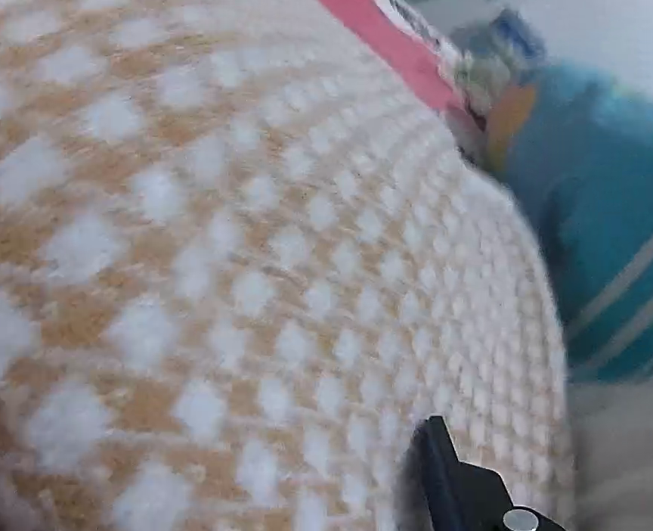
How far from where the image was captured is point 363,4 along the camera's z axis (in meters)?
0.621

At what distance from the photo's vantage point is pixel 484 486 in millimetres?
84

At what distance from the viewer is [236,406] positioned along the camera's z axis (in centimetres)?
6.4

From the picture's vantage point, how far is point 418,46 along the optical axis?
2.222ft

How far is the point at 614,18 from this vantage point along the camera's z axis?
154.1cm

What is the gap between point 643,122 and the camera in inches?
10.86

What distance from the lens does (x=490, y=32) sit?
1835 millimetres

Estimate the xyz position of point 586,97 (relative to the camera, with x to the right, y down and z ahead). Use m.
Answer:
(0.217, -0.155, 0.341)

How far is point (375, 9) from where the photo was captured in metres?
0.649

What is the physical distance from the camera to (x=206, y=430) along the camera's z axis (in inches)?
2.29
